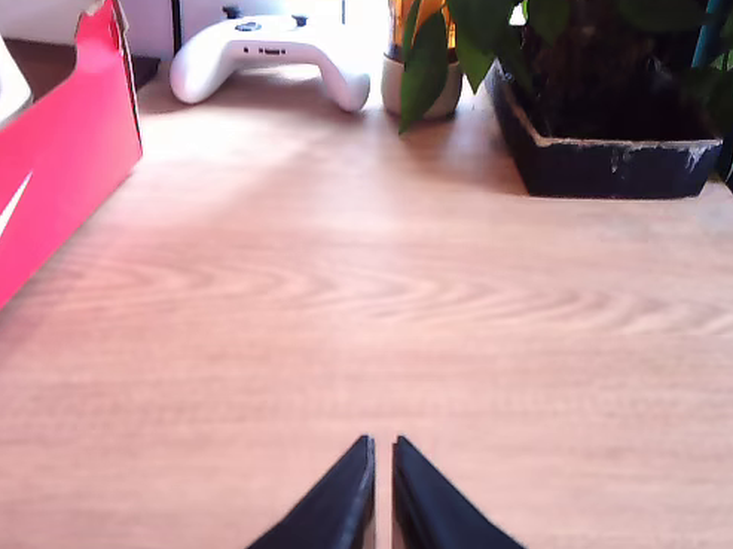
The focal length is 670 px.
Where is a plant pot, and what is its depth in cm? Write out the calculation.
Pixel: (556, 165)
Opposite edges: (500, 124), (704, 184)
Span in the image = √((704 - 500)² + (184 - 124)²) = 213 px
Physical span ≈ 14.2 cm
Distance = focal length × physical span / span in the image = 670 × 14.2 / 213 = 44.7 cm
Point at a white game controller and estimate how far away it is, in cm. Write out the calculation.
Pixel: (259, 42)
Opposite edges: (175, 56), (359, 65)
Span in the image = √((359 - 175)² + (65 - 56)²) = 184 px
Physical span ≈ 14.5 cm
Distance = focal length × physical span / span in the image = 670 × 14.5 / 184 = 52.8 cm
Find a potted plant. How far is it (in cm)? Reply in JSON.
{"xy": [602, 116], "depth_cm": 49.3}
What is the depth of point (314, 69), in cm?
60.7
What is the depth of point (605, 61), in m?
0.472
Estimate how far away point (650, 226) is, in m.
0.423
